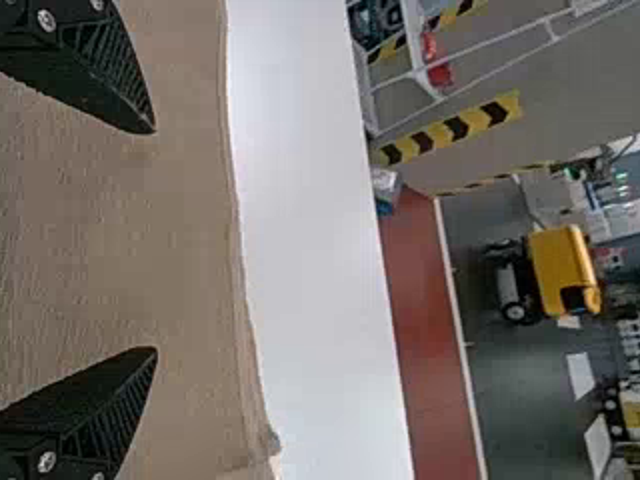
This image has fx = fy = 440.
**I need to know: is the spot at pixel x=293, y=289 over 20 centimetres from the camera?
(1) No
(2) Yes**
(2) Yes

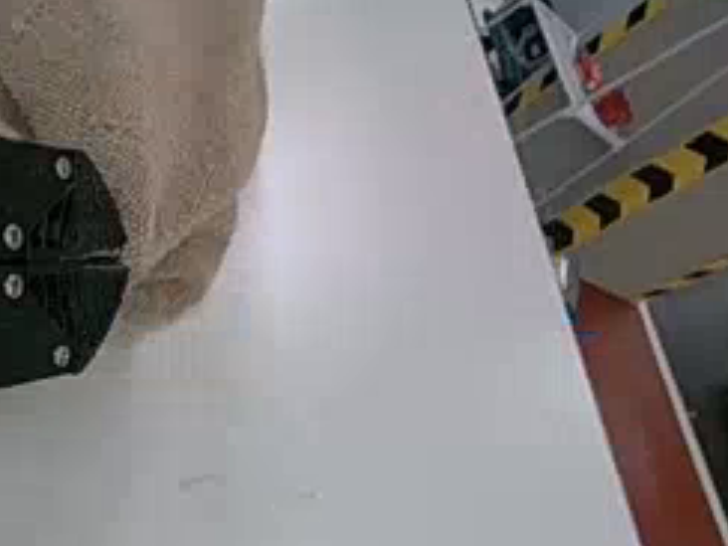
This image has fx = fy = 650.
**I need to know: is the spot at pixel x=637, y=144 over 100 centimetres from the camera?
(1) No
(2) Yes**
(2) Yes

